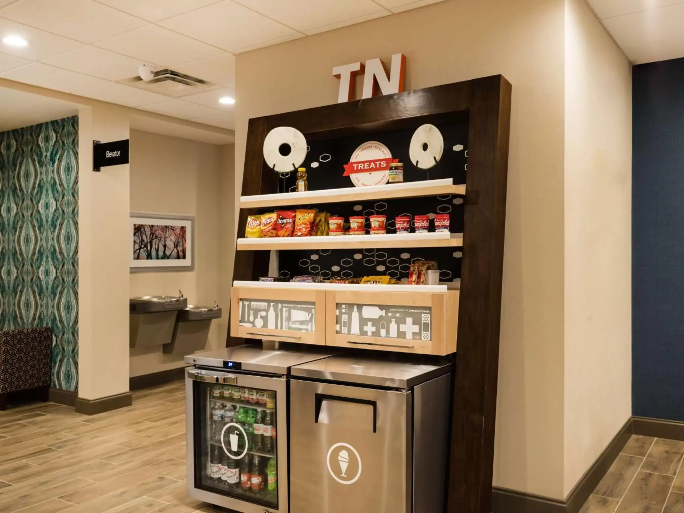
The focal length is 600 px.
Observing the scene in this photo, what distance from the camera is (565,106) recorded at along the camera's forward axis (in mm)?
3050

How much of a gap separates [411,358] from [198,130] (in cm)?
435

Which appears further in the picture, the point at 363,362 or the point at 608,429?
the point at 608,429

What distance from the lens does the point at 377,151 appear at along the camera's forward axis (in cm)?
357

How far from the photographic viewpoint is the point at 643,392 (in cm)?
457

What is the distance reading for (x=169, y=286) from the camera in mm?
6858

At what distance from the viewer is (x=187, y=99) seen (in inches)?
215

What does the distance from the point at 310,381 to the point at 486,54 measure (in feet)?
6.54

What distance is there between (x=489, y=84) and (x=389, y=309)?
1.26 m

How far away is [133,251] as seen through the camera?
6397 millimetres

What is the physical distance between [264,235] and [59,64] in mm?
2257

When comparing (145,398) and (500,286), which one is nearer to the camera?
(500,286)

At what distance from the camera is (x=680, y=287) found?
4.43m

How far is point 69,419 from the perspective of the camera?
531cm

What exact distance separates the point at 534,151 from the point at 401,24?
3.72 ft

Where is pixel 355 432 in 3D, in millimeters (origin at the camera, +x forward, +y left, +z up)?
(2788, -64, -826)

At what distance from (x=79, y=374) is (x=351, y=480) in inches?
147

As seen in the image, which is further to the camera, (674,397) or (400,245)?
(674,397)

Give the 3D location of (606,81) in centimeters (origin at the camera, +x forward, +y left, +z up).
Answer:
(382, -171, 113)

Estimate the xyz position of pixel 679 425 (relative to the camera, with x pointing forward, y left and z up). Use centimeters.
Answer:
(443, -253, -127)

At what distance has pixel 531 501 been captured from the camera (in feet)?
10.2

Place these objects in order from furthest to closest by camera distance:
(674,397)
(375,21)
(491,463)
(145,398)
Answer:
(145,398) → (674,397) → (375,21) → (491,463)

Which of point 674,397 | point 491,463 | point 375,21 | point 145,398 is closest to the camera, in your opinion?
point 491,463
